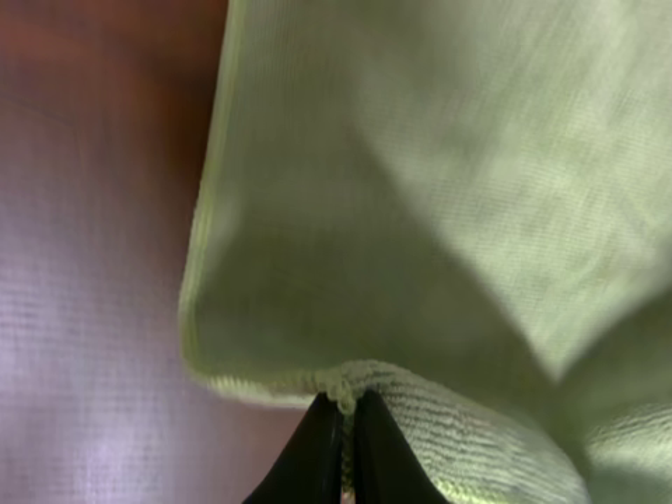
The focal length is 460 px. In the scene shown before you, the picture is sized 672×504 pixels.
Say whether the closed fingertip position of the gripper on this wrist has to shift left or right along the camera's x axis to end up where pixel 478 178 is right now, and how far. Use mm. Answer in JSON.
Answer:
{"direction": "right", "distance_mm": 52}

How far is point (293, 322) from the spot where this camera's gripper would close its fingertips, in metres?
0.060

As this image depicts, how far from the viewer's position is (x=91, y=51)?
0.396 feet

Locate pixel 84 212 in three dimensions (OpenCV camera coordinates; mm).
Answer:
(-71, -11, 129)

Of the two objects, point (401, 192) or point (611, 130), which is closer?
point (401, 192)

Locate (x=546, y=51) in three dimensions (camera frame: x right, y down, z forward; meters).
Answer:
(0.077, -0.074, 0.164)

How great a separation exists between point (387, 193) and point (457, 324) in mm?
63

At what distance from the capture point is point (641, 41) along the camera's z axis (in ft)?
0.581

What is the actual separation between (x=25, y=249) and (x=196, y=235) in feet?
0.149

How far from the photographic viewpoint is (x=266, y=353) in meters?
0.149

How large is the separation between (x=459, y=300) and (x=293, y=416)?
0.257ft

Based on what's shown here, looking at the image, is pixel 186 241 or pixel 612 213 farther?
pixel 612 213

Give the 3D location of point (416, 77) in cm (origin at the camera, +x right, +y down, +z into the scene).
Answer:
(2.7, -5.8, 15.1)

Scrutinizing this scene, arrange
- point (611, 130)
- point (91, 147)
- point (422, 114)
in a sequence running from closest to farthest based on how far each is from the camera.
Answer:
point (91, 147) → point (422, 114) → point (611, 130)

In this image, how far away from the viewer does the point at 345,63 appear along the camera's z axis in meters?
0.143

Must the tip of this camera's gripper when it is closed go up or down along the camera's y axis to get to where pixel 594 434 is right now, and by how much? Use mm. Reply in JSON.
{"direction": "down", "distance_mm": 47}

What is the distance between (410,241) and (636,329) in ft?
0.444

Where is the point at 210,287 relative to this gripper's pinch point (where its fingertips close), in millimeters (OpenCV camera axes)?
(-40, -23, 48)

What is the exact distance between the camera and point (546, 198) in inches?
7.19

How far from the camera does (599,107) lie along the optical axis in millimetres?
179

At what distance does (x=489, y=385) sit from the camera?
0.190 m

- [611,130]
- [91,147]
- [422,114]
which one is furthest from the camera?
[611,130]

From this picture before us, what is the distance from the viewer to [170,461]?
0.512ft

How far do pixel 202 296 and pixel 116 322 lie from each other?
2.7 centimetres

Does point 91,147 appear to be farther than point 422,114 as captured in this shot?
No

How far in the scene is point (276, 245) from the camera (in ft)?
0.485

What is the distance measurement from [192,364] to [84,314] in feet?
0.115
